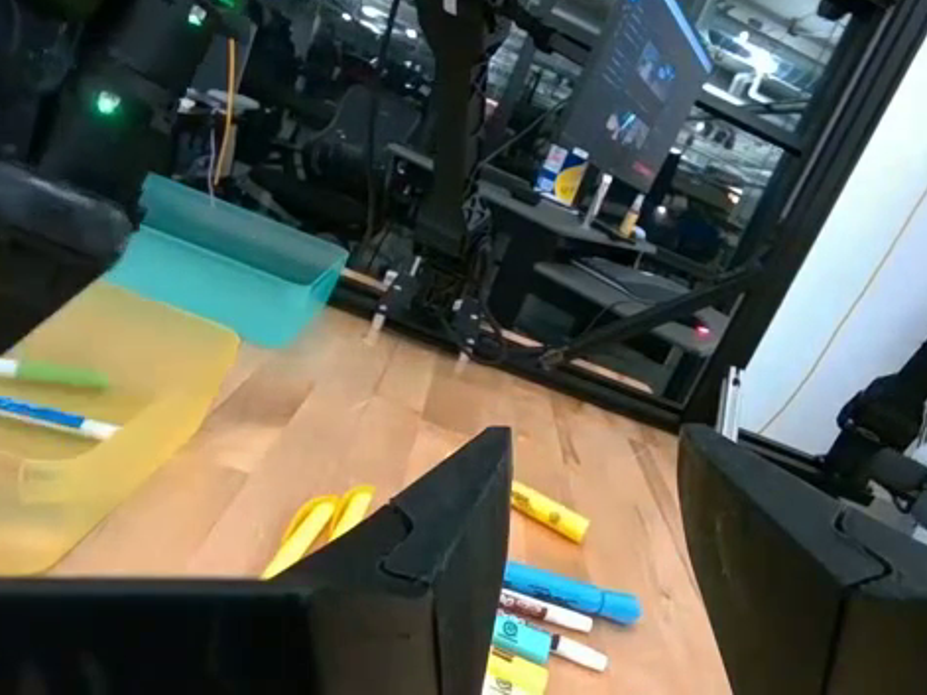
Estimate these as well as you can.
So is the green-and-white marker left of the fingers, or right of them? Left.
how far do the fingers have to go forward to get to the green-and-white marker 25.7 cm.
